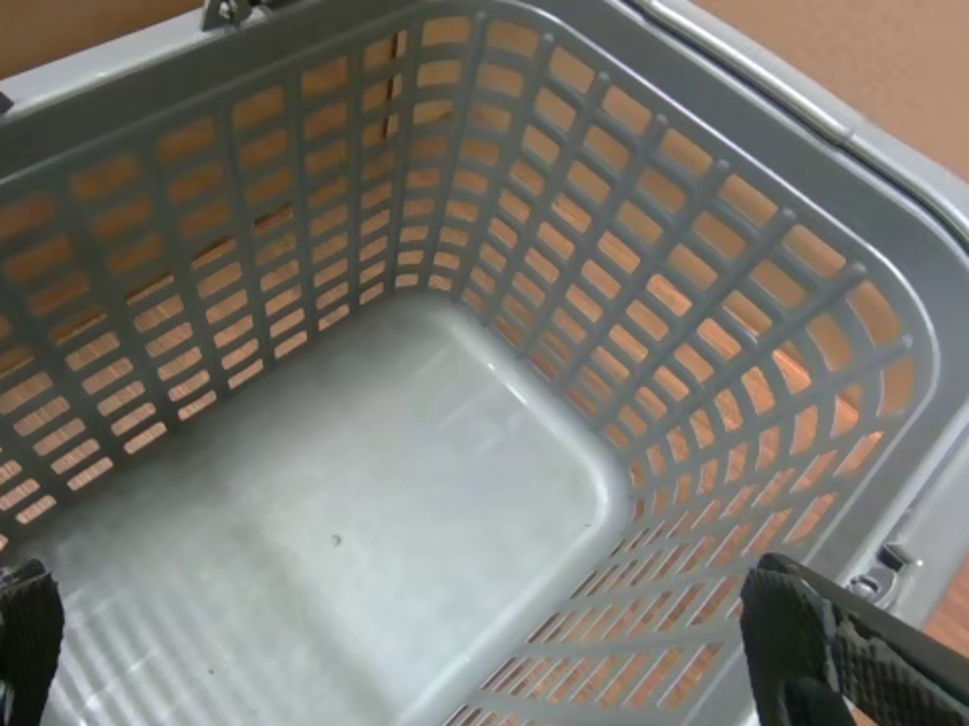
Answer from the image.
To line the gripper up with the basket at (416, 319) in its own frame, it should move 0.009m to the right and 0.110m down.
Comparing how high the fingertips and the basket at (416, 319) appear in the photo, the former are lower.
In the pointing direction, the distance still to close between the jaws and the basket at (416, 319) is 0.377m.
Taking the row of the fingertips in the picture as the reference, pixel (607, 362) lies above it.
